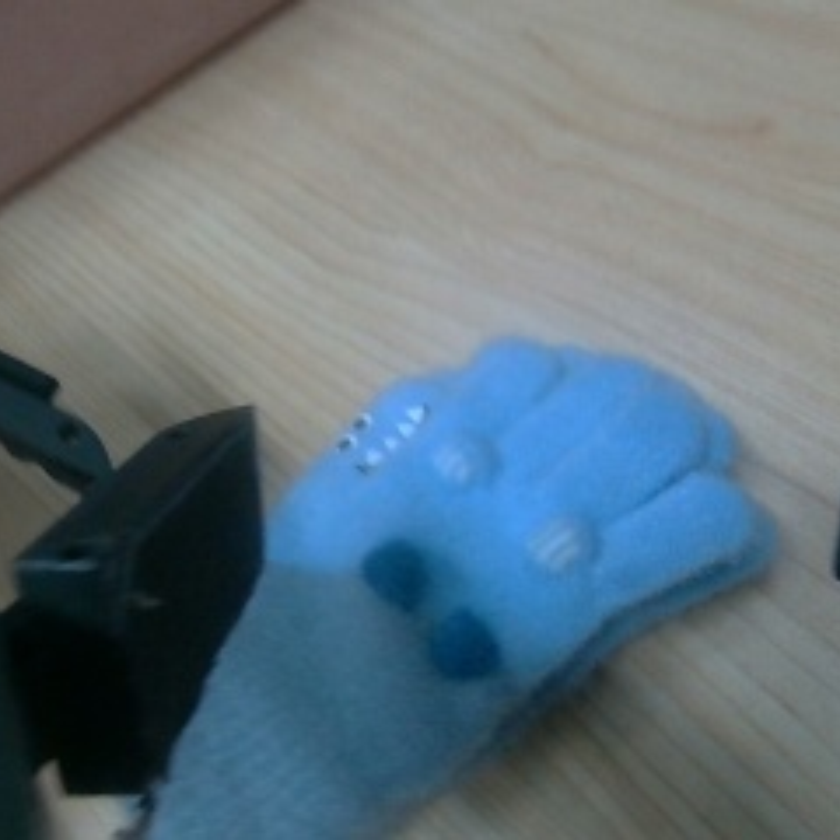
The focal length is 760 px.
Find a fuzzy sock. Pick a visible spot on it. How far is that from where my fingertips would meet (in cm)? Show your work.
Where the fingertips would meet: at (535, 463), depth ≈ 11.2 cm
Fuzzy sock: at (519, 516), depth ≈ 15.3 cm
Forward = object depth - fingertip depth = 15.3 - 11.2 = 4.1 cm
Right of the fingertips ≈ 0.0 cm
Down from the fingertips ≈ 1.3 cm
Total distance = √(forward² + right² + down²) = √(4.1² + 0.0² + 1.3²) = 4.3 cm
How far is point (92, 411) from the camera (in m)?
0.216
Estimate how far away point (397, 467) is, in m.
0.164
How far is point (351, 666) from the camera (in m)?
0.139
